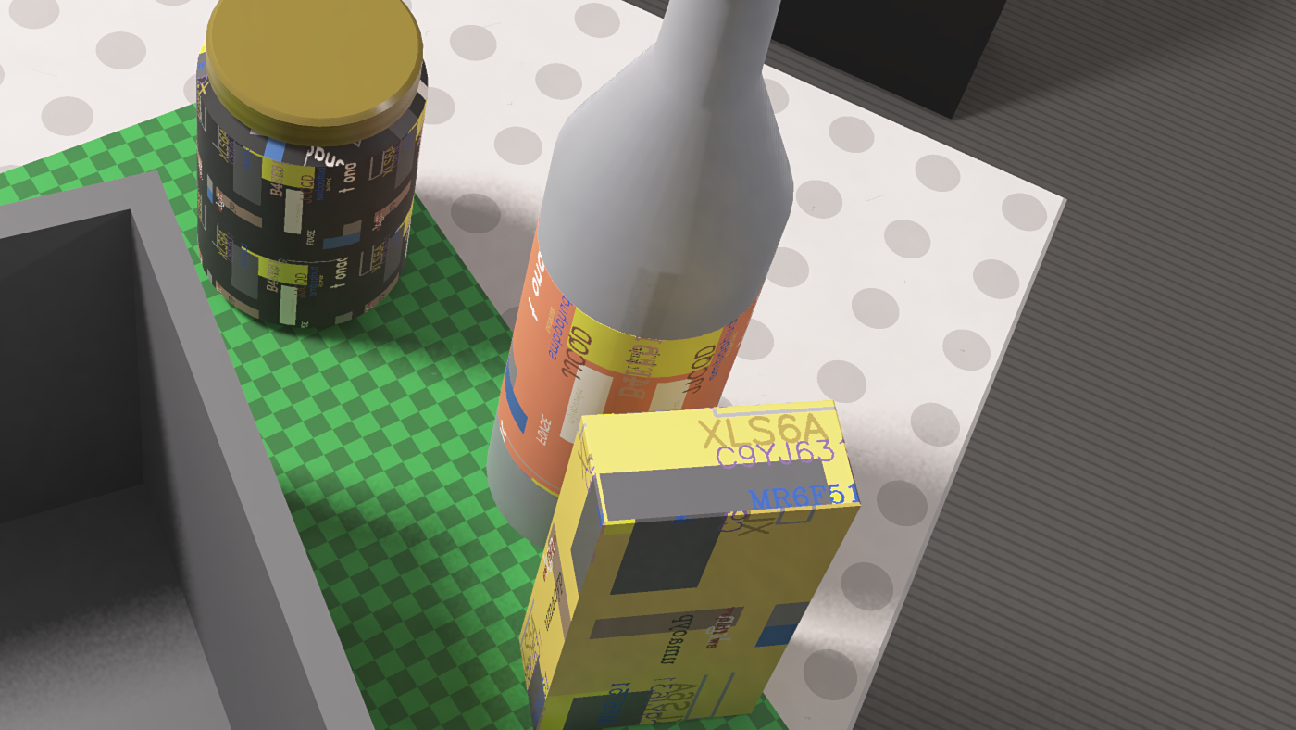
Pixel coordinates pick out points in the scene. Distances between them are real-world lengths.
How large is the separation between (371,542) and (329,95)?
166 mm

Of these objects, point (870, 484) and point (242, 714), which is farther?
point (870, 484)

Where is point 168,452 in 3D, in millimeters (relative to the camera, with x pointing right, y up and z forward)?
(-156, -29, 689)

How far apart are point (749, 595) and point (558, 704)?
90mm

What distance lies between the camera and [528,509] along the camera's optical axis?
0.77 metres

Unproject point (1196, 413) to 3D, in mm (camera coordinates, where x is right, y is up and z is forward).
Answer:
(509, -45, 1956)

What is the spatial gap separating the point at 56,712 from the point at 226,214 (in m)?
0.19

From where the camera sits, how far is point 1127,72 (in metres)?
2.18

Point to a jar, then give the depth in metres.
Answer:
(307,154), 0.728 metres

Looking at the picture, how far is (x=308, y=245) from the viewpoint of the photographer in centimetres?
76.8

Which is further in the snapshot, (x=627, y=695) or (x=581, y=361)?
(x=627, y=695)

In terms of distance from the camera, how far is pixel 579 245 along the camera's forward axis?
64.1 cm

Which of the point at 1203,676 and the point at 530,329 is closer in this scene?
the point at 530,329

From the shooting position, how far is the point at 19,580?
0.74 metres

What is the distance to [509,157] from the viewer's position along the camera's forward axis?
883mm

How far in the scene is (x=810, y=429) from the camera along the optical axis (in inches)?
25.40

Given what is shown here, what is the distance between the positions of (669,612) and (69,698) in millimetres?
211

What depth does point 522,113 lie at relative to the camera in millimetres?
897
